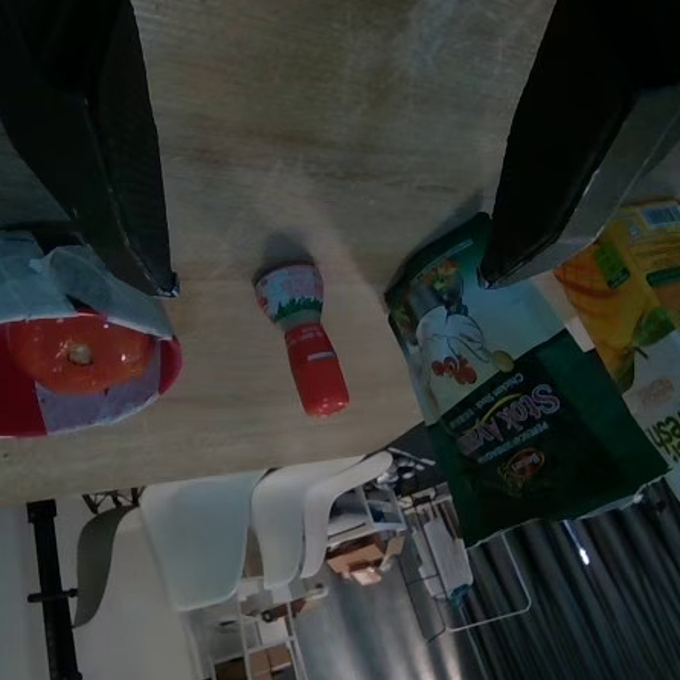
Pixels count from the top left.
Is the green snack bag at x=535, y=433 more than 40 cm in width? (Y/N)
N

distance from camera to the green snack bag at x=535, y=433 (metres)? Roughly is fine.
0.35 m

